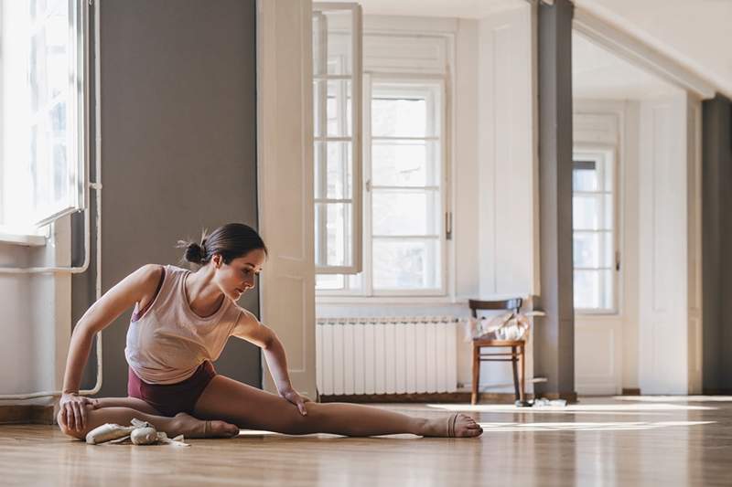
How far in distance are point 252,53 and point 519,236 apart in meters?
3.42

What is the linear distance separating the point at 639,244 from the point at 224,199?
20.1 ft

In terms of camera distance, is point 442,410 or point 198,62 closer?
point 198,62

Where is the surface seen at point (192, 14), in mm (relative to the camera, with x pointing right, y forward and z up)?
(-791, 4922, 1048)

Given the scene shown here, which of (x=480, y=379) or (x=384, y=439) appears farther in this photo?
(x=480, y=379)

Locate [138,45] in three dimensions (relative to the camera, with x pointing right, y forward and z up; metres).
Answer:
(-1.01, 4.78, 0.88)

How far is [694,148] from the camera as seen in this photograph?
395 inches

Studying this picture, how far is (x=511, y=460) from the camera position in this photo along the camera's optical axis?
271 cm

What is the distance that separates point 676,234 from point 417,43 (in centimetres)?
335

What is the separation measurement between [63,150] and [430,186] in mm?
4261

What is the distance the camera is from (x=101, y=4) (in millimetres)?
4699

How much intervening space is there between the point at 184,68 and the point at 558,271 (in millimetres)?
3701

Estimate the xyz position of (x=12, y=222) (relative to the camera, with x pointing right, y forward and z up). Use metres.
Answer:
(-1.59, 4.85, 0.09)

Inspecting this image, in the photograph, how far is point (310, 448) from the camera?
3.07m

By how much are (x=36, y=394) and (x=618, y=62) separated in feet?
19.6

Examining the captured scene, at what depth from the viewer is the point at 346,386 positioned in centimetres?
795

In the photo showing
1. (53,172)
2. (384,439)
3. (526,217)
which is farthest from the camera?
(526,217)

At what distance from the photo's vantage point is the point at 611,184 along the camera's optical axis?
1000 centimetres

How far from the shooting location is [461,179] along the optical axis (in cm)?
827

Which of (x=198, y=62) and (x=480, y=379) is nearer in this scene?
(x=198, y=62)

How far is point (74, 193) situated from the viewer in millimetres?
4180

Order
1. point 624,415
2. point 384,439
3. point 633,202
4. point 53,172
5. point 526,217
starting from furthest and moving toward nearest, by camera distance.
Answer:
point 633,202 > point 526,217 > point 624,415 > point 53,172 > point 384,439

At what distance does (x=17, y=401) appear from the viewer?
15.0 ft
